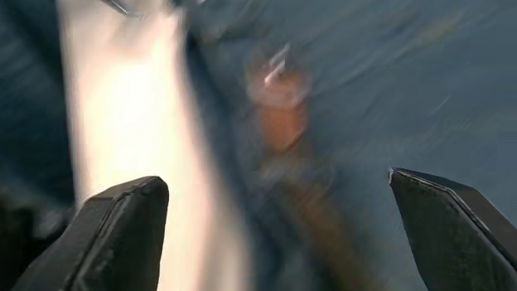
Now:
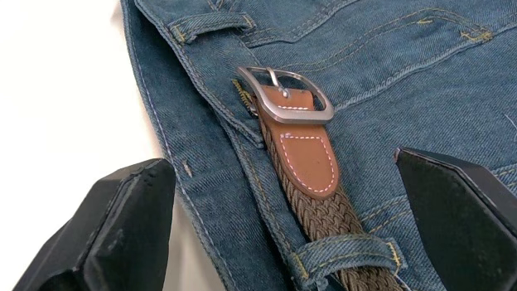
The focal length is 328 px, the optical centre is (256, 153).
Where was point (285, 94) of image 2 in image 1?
moved
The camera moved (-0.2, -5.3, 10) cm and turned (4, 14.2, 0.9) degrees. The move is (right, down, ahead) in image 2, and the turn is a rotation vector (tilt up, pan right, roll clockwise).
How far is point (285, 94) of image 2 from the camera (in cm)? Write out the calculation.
Same point in image 1: it moved, so can't triangulate
Estimated depth ≈ 14.6 cm
